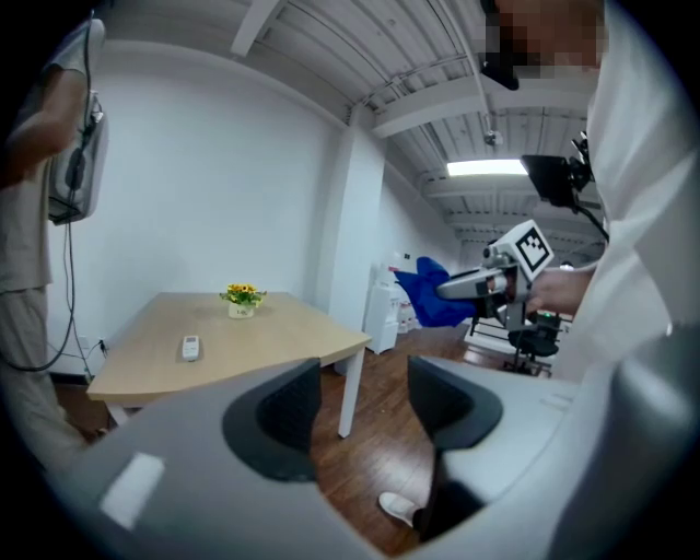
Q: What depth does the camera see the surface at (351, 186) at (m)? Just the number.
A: 1.31
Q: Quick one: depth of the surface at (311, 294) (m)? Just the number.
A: 1.45
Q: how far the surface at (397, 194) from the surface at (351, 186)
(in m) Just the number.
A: 1.10
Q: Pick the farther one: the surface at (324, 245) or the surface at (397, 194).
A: surface at (397, 194)
